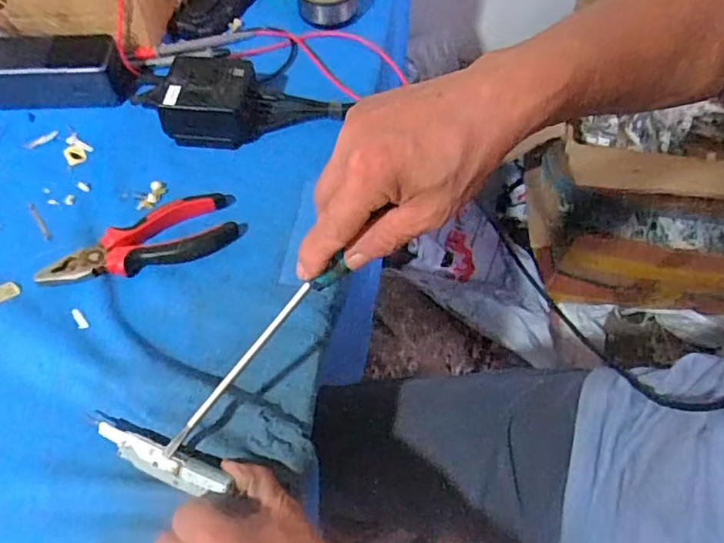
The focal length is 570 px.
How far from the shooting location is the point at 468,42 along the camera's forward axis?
1136 millimetres

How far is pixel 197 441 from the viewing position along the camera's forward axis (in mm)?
386

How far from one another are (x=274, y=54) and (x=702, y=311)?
0.94m

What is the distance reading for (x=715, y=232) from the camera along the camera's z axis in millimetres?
945

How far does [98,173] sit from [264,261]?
0.611 feet

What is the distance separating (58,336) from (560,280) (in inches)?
34.71

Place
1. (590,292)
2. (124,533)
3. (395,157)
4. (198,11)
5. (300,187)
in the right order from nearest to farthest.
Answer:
(395,157) → (124,533) → (300,187) → (198,11) → (590,292)

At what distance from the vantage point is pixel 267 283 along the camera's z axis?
464 millimetres

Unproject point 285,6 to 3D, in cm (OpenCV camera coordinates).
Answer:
(-9.0, -31.2, 67.5)

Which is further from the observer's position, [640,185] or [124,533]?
[640,185]

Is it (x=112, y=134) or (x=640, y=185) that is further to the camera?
(x=640, y=185)

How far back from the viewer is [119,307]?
0.45 metres

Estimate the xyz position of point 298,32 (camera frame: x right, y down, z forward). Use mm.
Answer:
(-70, -264, 635)

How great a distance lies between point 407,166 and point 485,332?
783 millimetres

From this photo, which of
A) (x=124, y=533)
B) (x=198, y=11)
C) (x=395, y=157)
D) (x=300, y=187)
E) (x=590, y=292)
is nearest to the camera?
(x=395, y=157)

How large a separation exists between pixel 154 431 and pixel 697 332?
1.07 m

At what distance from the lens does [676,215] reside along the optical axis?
0.96 m

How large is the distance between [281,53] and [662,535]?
1.793 feet

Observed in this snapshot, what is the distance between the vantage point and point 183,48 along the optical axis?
2.022 feet

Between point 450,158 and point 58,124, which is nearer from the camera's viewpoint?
point 450,158

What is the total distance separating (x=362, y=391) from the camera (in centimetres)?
56.8

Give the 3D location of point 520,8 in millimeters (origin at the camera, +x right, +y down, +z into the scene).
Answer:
(306, -510, 1111)

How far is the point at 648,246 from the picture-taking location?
3.151ft
